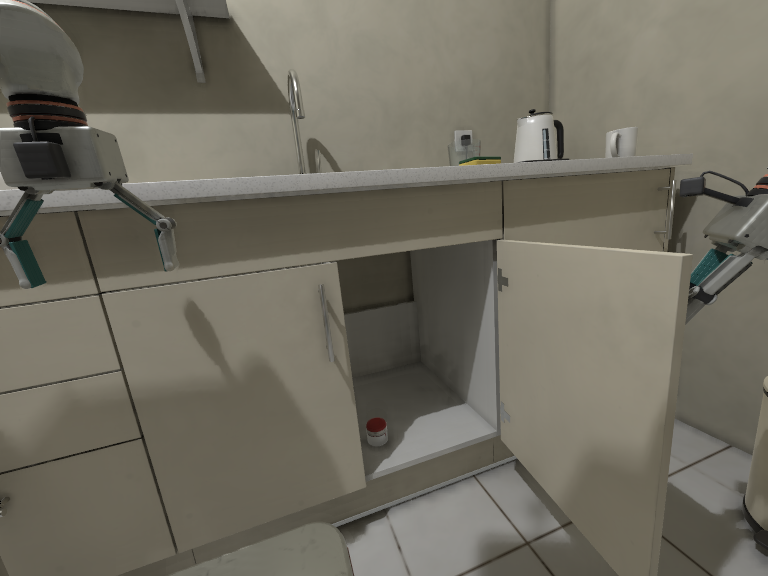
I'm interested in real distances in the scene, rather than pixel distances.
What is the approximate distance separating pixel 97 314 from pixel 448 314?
92.1 centimetres

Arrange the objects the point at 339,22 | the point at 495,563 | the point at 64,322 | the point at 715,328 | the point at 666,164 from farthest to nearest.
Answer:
1. the point at 339,22
2. the point at 715,328
3. the point at 666,164
4. the point at 495,563
5. the point at 64,322

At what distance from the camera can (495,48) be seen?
132.0 centimetres

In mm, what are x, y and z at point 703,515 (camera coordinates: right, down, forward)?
(813, 579, 805)

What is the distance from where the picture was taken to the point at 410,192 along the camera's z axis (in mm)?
706

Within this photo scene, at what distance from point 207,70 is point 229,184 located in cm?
76.4

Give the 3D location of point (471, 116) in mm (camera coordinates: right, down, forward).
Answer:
(370, -726, 1339)

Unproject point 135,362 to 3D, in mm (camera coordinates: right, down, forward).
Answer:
(-468, 140, 595)

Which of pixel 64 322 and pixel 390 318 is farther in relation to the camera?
pixel 390 318

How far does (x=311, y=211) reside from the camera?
2.124ft

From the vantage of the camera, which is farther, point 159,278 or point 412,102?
point 412,102

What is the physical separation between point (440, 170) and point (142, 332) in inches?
26.31

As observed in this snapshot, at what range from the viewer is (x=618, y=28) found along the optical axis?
112.9cm

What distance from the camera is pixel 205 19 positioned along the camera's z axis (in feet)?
3.287

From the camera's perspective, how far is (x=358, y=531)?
0.853 meters

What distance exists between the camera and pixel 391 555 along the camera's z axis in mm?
784

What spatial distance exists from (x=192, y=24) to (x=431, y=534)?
5.397 ft

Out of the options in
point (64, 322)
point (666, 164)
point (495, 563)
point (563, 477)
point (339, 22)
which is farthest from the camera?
point (339, 22)

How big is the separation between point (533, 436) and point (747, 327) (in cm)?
77.0

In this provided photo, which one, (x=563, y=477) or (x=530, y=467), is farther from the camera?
(x=530, y=467)

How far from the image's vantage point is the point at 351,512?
2.893ft

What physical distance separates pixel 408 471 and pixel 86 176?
957 mm

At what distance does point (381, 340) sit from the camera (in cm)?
135.3
